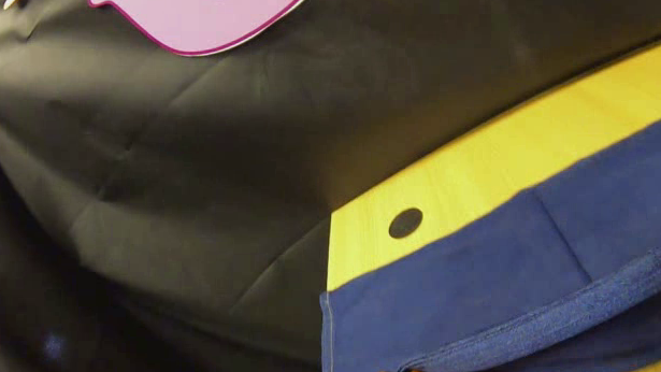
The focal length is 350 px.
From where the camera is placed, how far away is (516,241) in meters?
0.297

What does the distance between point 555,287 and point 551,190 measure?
5.23 inches

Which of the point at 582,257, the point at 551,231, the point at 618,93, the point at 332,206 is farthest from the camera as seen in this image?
the point at 332,206

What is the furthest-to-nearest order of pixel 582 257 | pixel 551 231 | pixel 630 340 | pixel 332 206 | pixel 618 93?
pixel 332 206, pixel 618 93, pixel 551 231, pixel 582 257, pixel 630 340

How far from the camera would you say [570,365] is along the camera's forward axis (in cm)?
15.4

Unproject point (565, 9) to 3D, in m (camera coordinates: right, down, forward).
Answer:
(0.310, -0.315, 0.352)

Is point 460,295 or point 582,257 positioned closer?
point 582,257

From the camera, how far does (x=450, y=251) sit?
0.354 metres

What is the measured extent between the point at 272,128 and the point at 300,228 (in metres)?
0.226

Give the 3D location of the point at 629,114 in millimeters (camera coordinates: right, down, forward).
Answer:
(376, -129, 318)

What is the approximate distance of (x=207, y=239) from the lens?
60.4cm

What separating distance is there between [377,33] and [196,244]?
49.8 centimetres

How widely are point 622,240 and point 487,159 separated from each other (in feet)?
0.839

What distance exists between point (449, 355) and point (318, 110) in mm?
416

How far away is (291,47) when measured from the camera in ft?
1.367

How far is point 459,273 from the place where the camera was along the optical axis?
319 mm

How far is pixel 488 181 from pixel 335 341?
30.0cm

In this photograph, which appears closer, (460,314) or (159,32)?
(460,314)

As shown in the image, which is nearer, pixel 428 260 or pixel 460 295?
pixel 460 295

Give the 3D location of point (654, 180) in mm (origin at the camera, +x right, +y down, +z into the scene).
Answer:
(300, -22, 220)

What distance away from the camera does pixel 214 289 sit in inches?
25.86

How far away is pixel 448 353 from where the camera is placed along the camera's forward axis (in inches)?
4.66

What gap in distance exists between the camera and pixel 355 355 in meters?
0.325
